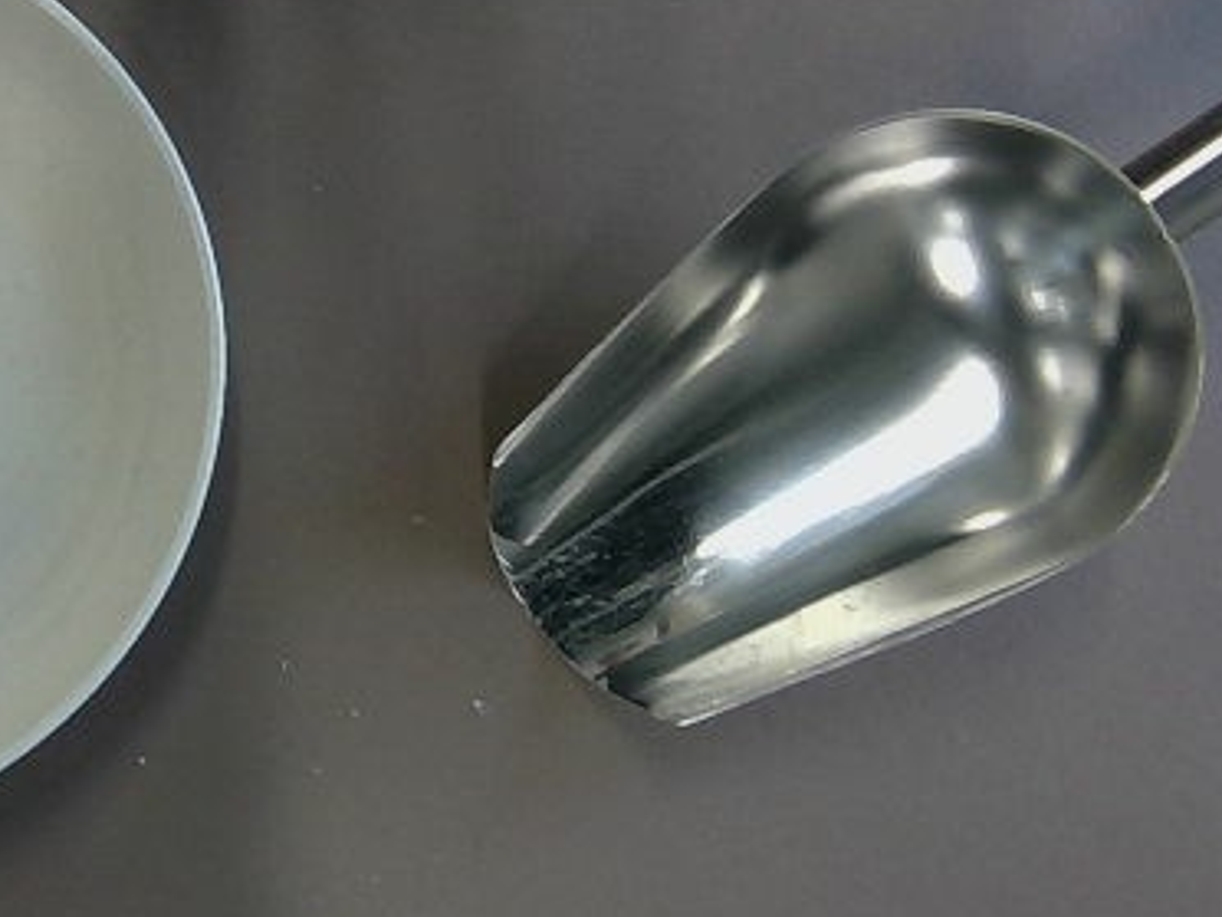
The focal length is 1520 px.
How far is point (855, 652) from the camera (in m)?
0.324
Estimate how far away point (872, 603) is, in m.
0.322
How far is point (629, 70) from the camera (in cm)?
34.8
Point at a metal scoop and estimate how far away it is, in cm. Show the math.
Pixel: (908, 389)
Endpoints: (917, 117), (1102, 541)
Size in the image = sqrt((1102 - 917)^2 + (541 - 117)^2) = 463 px
True size ≈ 9.6 cm
Depth = focal length * true size / size in the image = 1520 * 9.6 / 463 = 31.5 cm
